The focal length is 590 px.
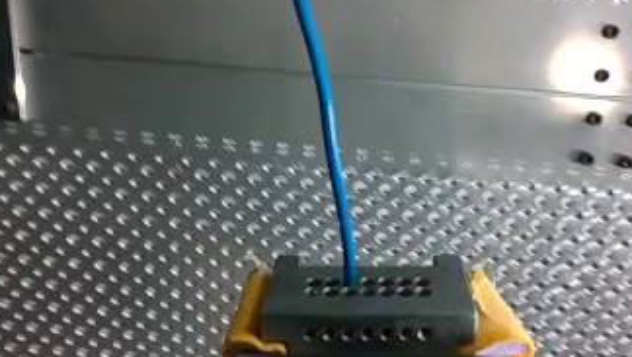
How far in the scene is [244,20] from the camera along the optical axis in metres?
0.42

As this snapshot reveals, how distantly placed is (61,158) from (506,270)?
354 mm

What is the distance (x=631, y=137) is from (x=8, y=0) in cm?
45.3

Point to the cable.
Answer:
[326, 123]

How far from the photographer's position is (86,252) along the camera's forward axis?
0.48 metres

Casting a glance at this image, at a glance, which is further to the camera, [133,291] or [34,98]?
[133,291]

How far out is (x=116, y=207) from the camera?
466 millimetres

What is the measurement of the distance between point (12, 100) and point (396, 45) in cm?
27.9

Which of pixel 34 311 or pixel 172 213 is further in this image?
pixel 34 311

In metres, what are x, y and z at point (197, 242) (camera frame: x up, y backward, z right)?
(-0.051, -0.469, -0.093)

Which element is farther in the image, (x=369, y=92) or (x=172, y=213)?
(x=172, y=213)

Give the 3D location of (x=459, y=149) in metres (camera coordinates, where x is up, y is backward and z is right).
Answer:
(0.022, -0.436, 0.107)

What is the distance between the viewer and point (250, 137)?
0.45 meters

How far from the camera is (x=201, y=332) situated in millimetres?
489

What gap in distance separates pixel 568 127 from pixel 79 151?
36.5 centimetres

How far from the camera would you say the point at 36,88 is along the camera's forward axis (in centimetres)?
44.7

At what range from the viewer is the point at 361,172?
0.45m

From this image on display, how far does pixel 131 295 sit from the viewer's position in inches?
19.08
